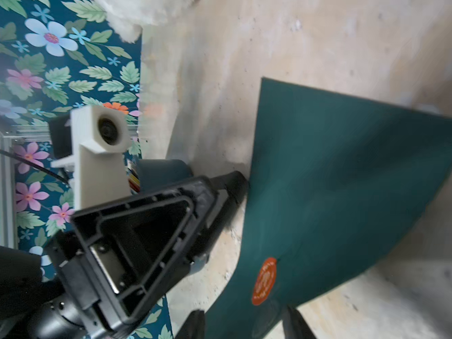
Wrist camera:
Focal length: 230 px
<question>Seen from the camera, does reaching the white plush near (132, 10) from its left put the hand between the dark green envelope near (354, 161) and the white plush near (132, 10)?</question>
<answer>no</answer>
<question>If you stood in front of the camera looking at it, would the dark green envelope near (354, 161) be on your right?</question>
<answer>no</answer>
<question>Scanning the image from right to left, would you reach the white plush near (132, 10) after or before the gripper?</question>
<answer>after</answer>
